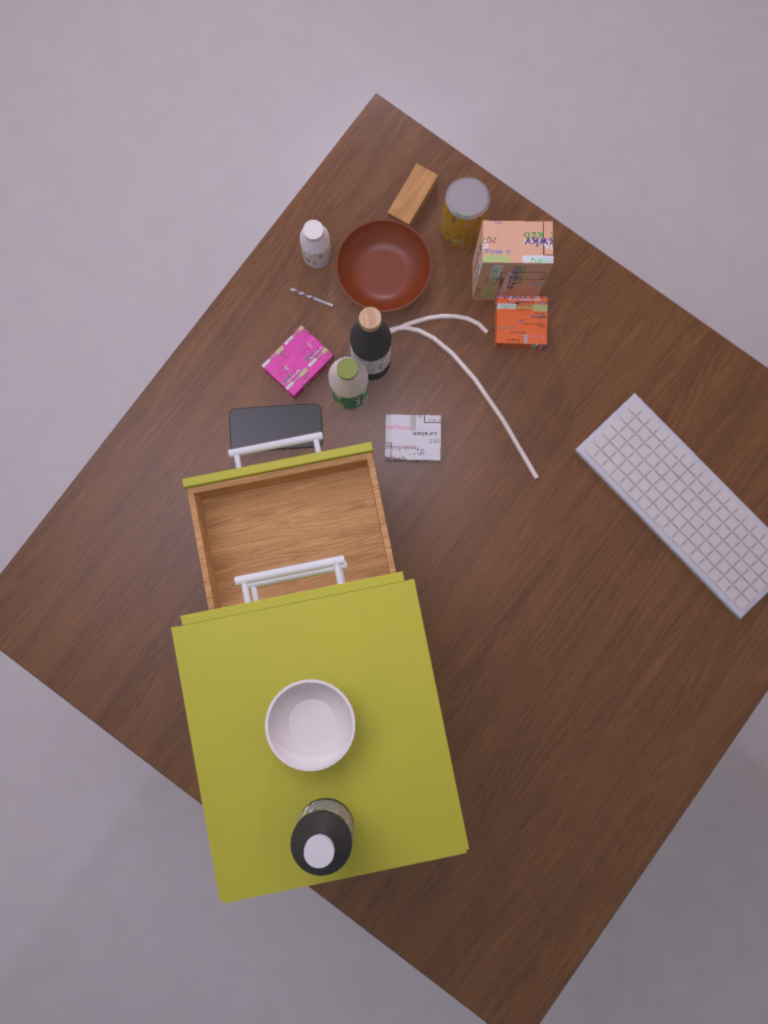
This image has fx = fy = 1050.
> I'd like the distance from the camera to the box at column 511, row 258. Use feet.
4.9 ft
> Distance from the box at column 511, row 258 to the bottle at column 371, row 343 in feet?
0.8 ft
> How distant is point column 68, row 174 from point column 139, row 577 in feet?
3.9 ft
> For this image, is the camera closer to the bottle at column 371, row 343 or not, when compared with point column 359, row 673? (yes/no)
No
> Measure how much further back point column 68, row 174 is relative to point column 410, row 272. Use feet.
2.3 ft
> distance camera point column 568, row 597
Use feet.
5.3 ft
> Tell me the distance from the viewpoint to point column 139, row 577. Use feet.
5.3 ft
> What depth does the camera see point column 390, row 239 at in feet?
5.5 ft
